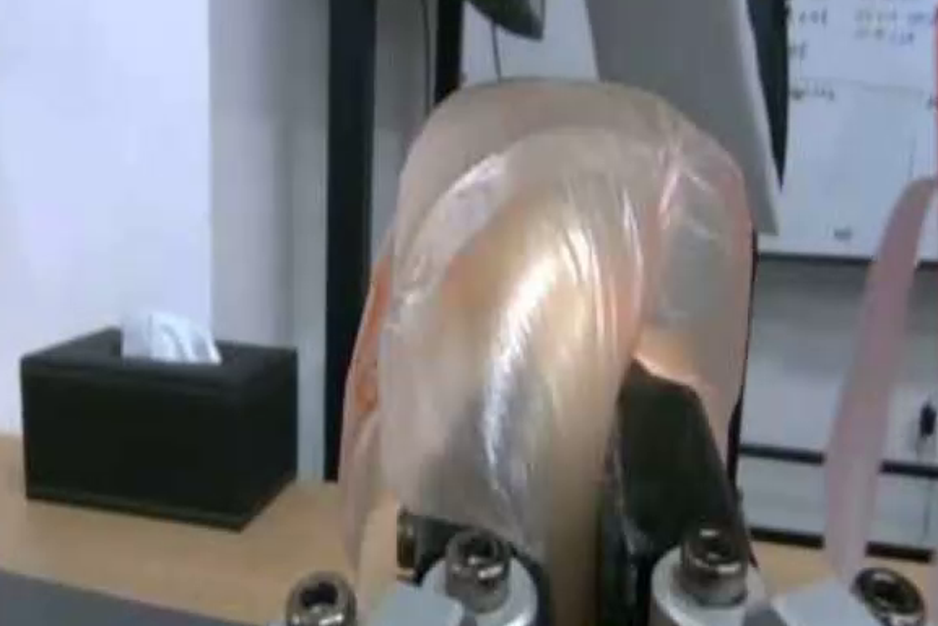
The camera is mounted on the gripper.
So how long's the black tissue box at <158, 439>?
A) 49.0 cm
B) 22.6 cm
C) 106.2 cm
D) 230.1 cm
B) 22.6 cm
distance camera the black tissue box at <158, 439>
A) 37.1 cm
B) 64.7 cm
B) 64.7 cm
